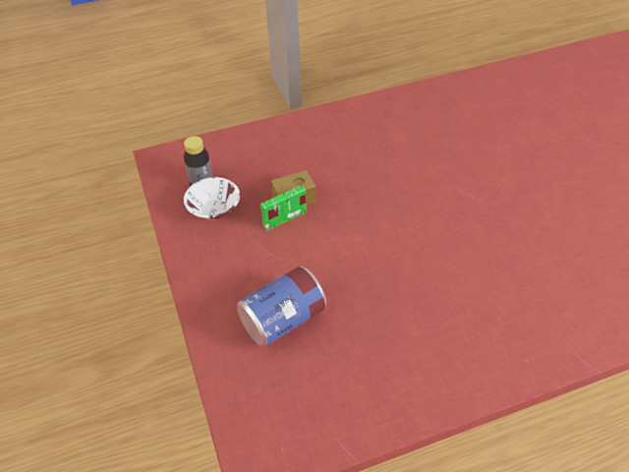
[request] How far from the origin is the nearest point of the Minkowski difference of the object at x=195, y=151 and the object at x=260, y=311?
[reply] 11 inches
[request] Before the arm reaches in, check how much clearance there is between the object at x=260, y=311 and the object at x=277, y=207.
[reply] 5 inches
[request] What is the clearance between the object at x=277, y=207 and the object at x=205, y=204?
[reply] 2 inches
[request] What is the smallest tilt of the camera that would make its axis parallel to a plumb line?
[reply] 41°
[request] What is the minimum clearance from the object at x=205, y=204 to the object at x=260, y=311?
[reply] 7 inches
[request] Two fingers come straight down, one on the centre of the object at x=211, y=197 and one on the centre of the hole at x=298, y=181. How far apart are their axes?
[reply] 6 inches
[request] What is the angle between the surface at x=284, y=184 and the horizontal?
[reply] 0°
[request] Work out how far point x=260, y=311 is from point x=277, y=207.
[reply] 9 inches
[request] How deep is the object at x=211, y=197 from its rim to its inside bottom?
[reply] 1 inch
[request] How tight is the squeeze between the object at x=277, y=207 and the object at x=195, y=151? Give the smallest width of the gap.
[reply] 5 inches
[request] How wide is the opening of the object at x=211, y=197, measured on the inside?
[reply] 3 inches
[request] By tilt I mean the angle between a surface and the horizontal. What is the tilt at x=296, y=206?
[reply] 90°
